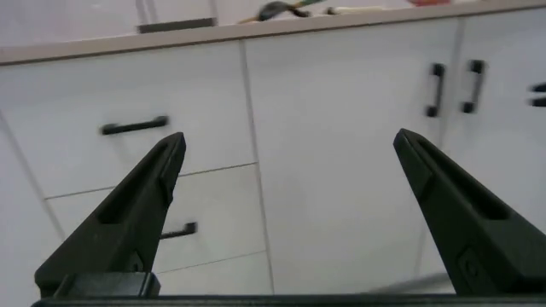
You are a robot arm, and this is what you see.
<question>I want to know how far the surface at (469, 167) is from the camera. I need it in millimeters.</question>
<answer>654 millimeters.</answer>
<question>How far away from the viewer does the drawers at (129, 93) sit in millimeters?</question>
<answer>448 millimeters.</answer>
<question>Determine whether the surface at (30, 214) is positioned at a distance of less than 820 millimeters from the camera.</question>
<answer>Yes.</answer>
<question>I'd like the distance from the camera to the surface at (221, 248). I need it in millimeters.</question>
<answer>599 millimeters.</answer>
